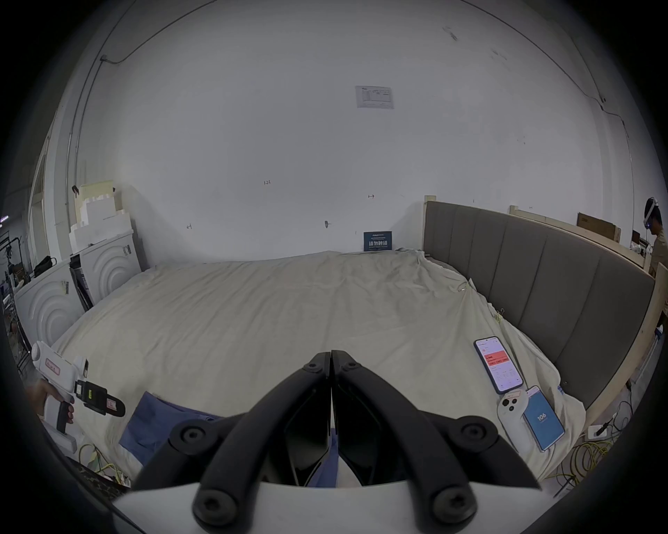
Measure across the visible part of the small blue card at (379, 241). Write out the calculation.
True size ≈ 17.5 cm
Edge pixels: (363, 241), (391, 241)
Size in pixels = 391 − 363 = 28 px
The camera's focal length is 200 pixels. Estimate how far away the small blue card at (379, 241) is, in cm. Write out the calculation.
Distance from the camera = focal length × true size / size in pixels = 200 × 17.5 / 28 = 125.0 cm
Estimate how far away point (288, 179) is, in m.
1.063
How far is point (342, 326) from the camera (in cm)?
53.2
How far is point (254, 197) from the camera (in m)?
1.093
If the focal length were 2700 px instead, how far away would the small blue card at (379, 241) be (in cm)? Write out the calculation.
Distance from the camera = focal length × true size / size in pixels = 2700 × 17.5 / 28 = 1687.5 cm
